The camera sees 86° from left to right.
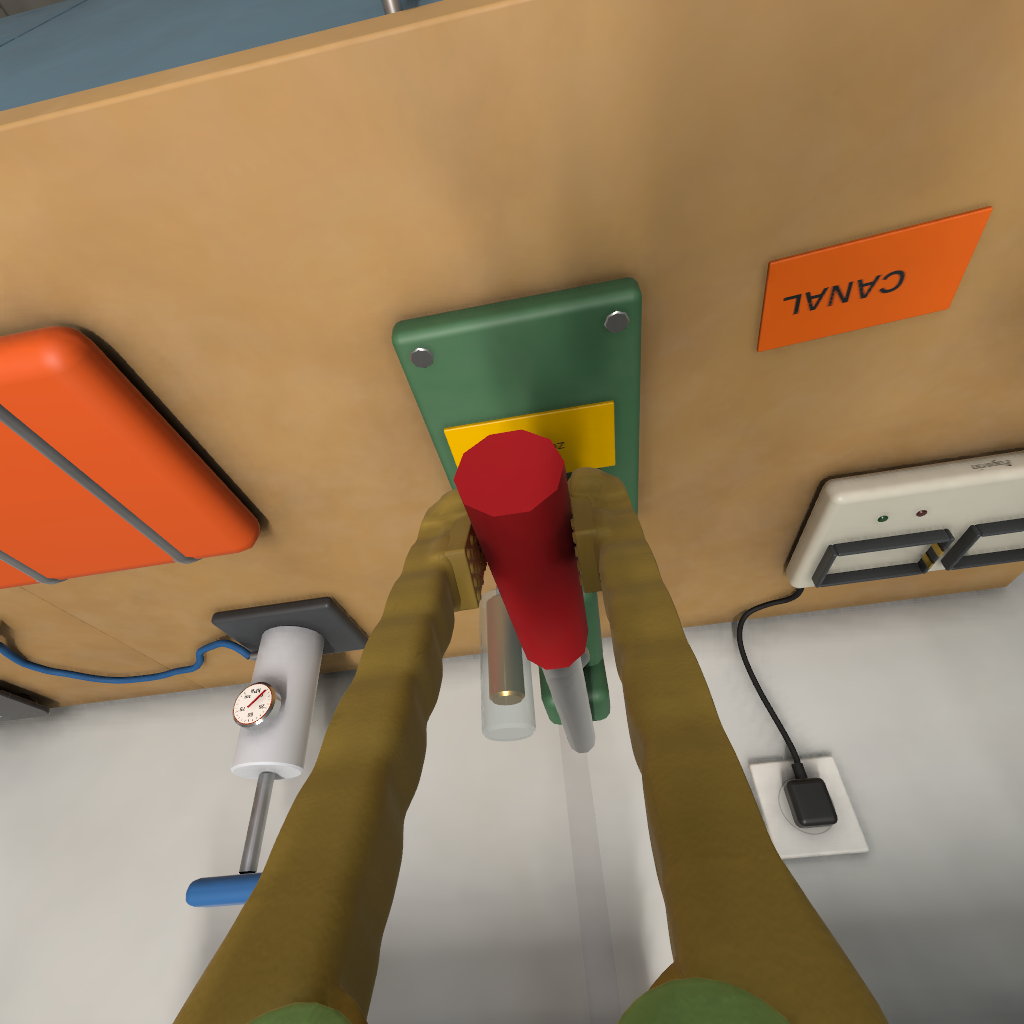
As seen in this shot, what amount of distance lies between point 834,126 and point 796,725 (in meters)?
0.549

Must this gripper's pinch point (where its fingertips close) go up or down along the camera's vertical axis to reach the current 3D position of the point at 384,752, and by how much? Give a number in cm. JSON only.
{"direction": "down", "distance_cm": 3.4}

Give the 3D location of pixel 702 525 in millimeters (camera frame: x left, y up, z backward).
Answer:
(-173, -12, -495)

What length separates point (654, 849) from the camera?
0.066 meters

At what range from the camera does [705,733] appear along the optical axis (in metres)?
0.073

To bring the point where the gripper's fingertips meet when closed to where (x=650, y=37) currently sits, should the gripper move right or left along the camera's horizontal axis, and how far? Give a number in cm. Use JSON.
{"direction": "right", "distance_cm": 5.1}

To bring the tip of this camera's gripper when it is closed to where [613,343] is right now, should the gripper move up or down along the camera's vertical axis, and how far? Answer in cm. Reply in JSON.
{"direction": "up", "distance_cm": 9.8}

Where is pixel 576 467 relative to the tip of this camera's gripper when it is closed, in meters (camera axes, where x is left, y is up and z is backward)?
(-0.041, 0.034, -0.214)

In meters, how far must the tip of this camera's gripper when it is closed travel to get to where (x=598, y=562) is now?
0.042

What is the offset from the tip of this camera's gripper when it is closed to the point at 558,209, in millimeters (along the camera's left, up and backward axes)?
(-18, 152, -96)

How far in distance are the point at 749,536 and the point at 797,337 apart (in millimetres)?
227

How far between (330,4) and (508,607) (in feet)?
1.523

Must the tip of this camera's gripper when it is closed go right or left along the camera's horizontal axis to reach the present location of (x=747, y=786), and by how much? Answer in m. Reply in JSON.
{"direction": "right", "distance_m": 0.023}

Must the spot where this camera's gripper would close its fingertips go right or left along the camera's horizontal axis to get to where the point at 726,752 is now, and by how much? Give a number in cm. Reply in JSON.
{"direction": "right", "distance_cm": 2.2}

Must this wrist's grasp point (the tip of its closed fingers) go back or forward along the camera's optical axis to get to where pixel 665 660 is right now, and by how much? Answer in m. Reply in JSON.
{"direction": "back", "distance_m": 0.086}

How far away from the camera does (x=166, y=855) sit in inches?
24.23

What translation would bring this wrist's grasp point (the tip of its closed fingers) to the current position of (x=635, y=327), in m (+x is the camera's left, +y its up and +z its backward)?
(-0.064, 0.105, -0.129)

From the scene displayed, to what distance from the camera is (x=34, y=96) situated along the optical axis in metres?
0.373

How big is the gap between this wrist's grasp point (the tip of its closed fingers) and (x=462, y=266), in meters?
0.179

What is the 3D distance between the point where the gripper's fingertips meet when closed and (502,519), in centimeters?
4.5
